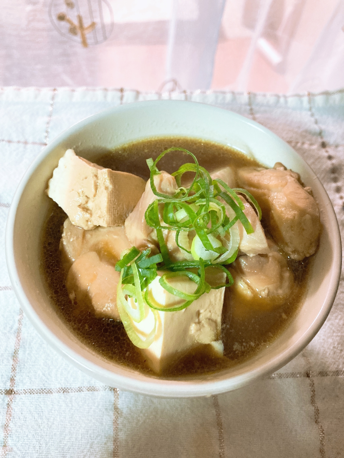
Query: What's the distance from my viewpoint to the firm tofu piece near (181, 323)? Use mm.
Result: 154
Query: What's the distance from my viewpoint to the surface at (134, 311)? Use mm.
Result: 158
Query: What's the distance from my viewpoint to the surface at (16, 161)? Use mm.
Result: 215
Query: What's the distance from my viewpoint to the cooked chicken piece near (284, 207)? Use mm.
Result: 177
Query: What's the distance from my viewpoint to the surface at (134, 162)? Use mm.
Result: 203
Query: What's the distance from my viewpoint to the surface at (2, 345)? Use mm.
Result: 172
